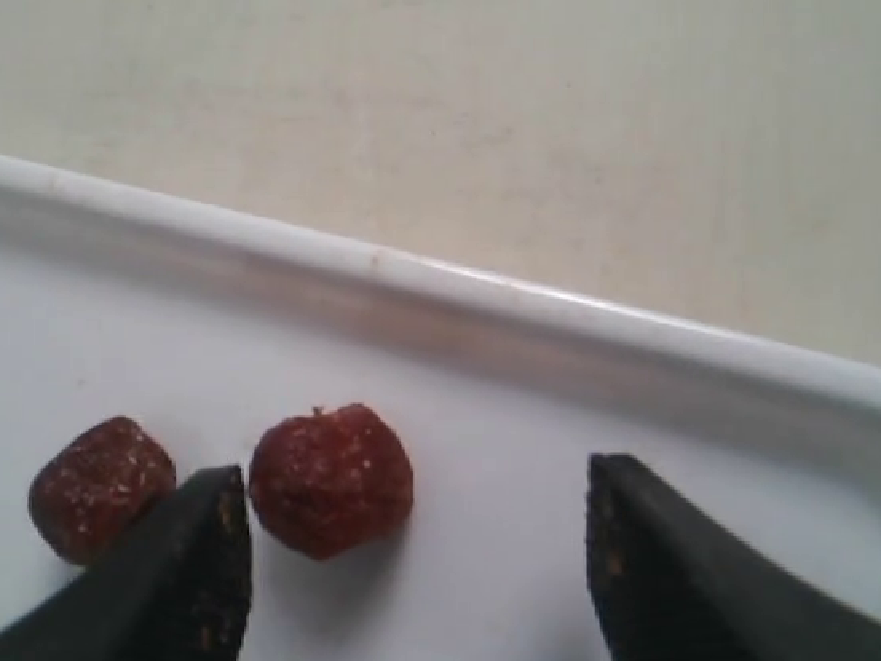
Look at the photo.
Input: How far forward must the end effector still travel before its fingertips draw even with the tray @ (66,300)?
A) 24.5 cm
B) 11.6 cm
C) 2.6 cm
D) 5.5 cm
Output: D
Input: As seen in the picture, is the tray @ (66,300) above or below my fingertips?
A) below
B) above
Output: B
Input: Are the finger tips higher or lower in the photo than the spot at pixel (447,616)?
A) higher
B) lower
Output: A
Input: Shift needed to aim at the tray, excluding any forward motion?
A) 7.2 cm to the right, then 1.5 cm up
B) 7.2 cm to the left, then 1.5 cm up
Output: B
